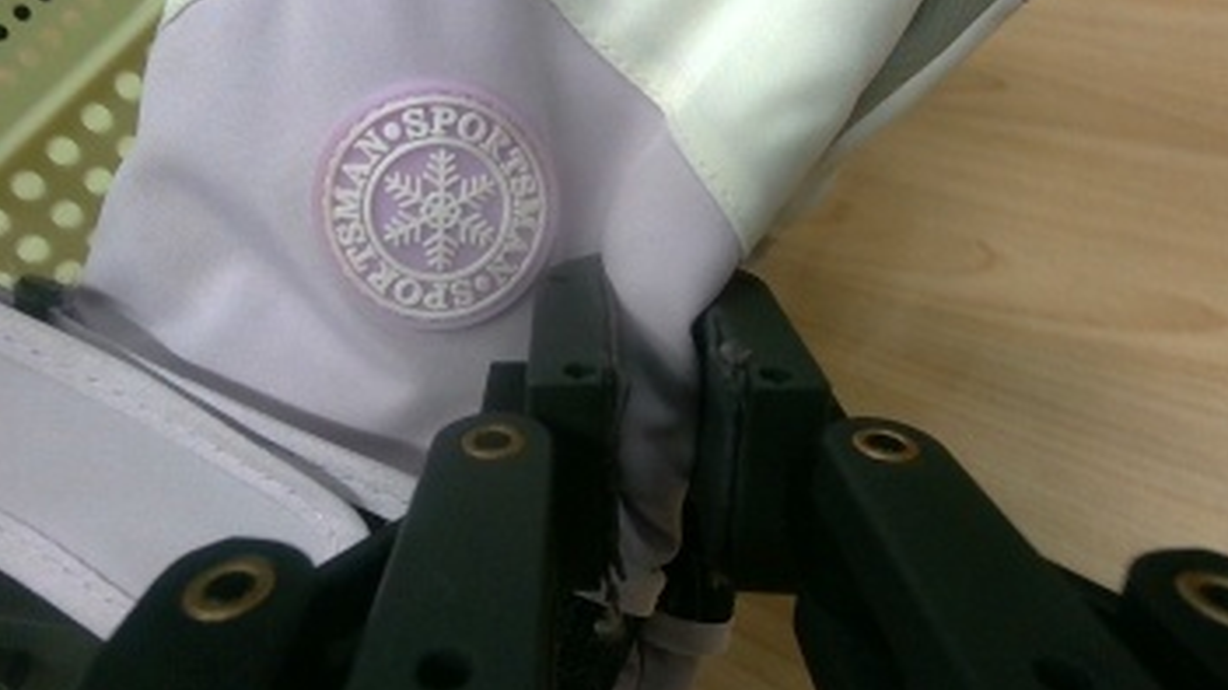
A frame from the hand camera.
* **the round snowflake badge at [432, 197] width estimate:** 2.7 centimetres
